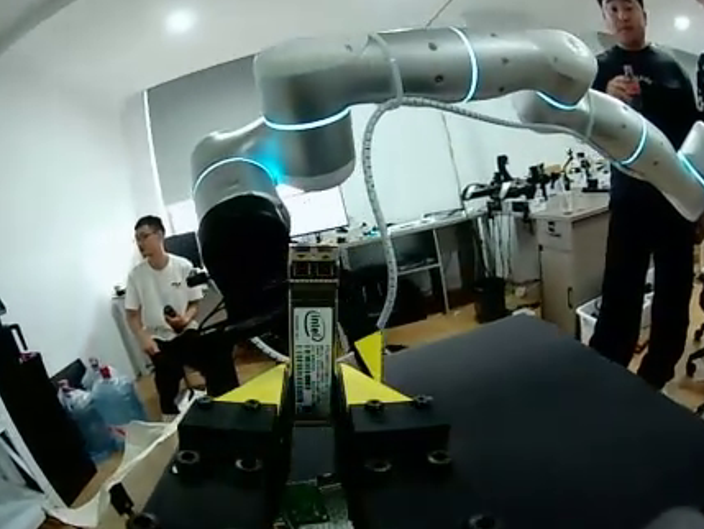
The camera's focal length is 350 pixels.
camera to the point at (480, 275) distance pls
In meters, please.

2.73

Give the depth of the point at (158, 63) relative to the camera. In meters, please.

2.22

From the camera's point of view, is the point at (527, 390) more than 0.92 m away? Reply YES or NO.

NO

Can you tell how far the point at (296, 12) is from the camera in meters?

2.12

The point at (591, 375) and the point at (397, 184): how much farther off is the second one in meters?

2.46

The point at (348, 247): less than 3.5 m from camera? Reply YES or NO.

YES

The point at (397, 184) and the point at (480, 275): distance in meters?

1.02

Using depth, how far is the point at (527, 390) from the point at (591, 375) in meters?

0.11

